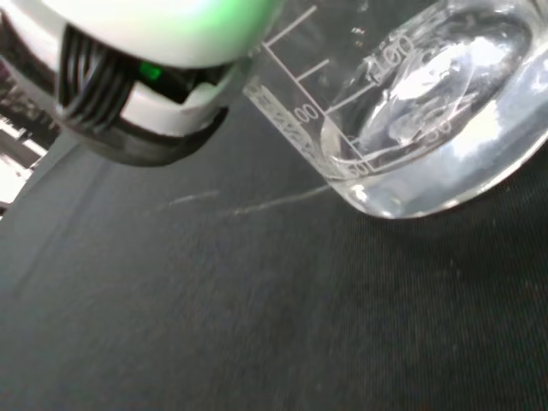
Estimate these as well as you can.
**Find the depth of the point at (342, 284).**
135 millimetres

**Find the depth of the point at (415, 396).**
101 millimetres

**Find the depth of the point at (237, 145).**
242 millimetres

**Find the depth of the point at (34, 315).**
289 millimetres

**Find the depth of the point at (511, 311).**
99 millimetres

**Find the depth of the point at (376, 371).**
111 millimetres

